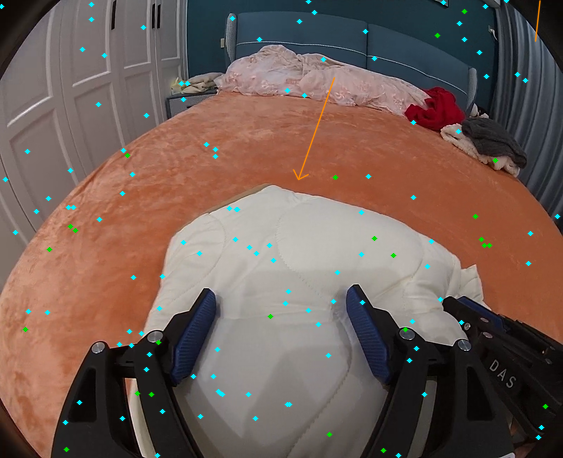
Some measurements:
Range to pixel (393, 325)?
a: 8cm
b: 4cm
a

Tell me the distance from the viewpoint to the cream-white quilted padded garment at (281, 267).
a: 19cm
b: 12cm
b

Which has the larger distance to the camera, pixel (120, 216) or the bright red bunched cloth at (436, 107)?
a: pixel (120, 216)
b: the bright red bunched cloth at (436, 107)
b

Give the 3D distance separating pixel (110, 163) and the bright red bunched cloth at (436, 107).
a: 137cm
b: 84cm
a

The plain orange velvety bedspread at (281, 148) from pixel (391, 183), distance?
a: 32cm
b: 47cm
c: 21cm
c

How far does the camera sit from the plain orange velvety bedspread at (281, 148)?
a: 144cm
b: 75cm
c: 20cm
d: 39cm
d

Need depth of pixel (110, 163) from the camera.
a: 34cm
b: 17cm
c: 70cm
a

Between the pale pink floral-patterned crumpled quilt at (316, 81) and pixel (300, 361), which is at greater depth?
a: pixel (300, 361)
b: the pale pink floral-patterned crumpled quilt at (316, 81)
b

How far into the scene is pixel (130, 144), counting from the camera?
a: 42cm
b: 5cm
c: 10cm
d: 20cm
a

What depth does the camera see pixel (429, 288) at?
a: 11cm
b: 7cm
a

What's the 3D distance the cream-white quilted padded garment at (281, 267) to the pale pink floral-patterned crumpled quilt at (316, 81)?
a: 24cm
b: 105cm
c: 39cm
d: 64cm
b

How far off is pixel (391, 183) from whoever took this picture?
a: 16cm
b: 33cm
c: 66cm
b

